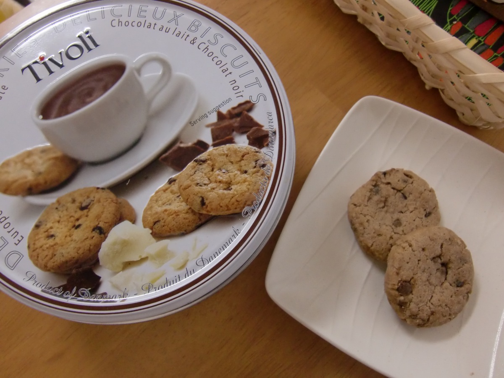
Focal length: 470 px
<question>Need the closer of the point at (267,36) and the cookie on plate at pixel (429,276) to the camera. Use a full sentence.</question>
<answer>Between the point at (267,36) and the cookie on plate at pixel (429,276), the one more in the foreground is the cookie on plate at pixel (429,276).</answer>
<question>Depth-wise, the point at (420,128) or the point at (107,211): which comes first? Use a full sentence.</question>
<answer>Of the point at (420,128) and the point at (107,211), the shallower in depth is the point at (107,211).</answer>
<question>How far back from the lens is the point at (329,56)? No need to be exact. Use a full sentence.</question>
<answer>Looking through the camera, the point at (329,56) is about 12 in away.</answer>
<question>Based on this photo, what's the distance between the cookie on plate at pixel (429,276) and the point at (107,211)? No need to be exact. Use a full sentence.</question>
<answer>The direct distance between the cookie on plate at pixel (429,276) and the point at (107,211) works out to 7 in.</answer>
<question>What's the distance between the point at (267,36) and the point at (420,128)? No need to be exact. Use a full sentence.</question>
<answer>The segment joining the point at (267,36) and the point at (420,128) has a length of 5 in.</answer>
